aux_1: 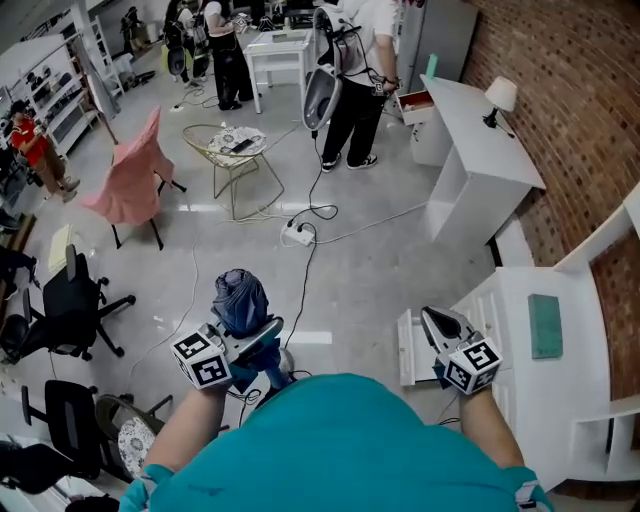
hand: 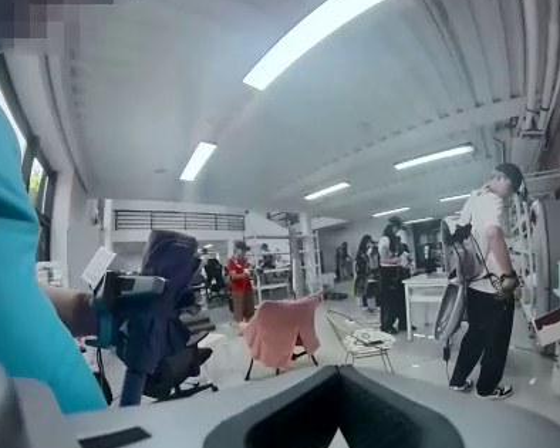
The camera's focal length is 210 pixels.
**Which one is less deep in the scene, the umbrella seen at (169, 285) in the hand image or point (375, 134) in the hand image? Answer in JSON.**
{"answer": "umbrella seen at (169, 285) in the hand image"}

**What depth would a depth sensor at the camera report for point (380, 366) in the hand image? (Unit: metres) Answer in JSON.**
{"answer_m": 1.63}

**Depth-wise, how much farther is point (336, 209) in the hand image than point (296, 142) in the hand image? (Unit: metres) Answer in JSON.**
{"answer_m": 1.69}

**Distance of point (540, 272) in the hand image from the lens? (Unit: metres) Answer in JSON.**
{"answer_m": 1.01}

